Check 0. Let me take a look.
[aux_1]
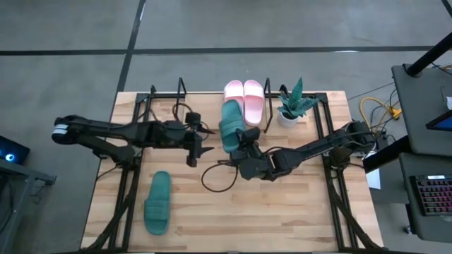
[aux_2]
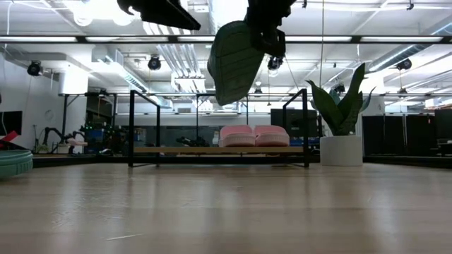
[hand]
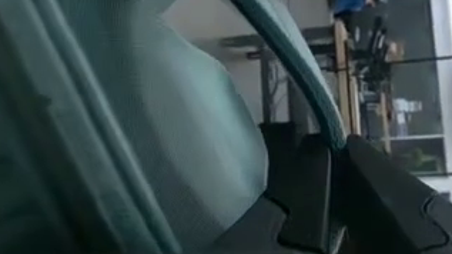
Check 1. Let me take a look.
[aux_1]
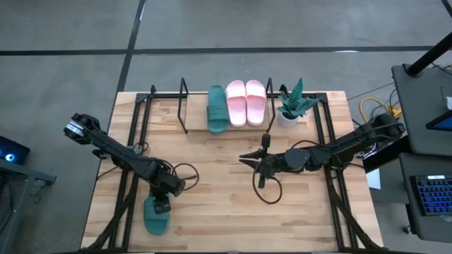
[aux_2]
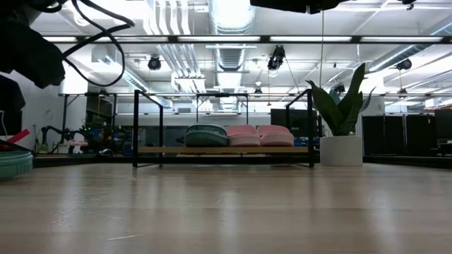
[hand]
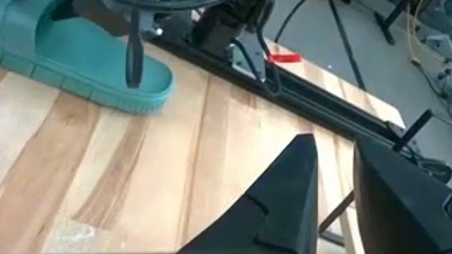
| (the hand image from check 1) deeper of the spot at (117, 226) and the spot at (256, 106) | The spot at (256, 106) |
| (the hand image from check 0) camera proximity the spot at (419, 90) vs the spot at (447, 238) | The spot at (447, 238) |
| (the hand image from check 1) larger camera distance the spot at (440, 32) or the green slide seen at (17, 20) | The spot at (440, 32) |
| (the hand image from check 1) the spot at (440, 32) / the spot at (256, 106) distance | 4.5 m |
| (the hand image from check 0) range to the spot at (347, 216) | 0.1 m |
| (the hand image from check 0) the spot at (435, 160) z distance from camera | 4.1 m |
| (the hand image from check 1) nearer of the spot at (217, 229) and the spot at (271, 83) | The spot at (217, 229) |
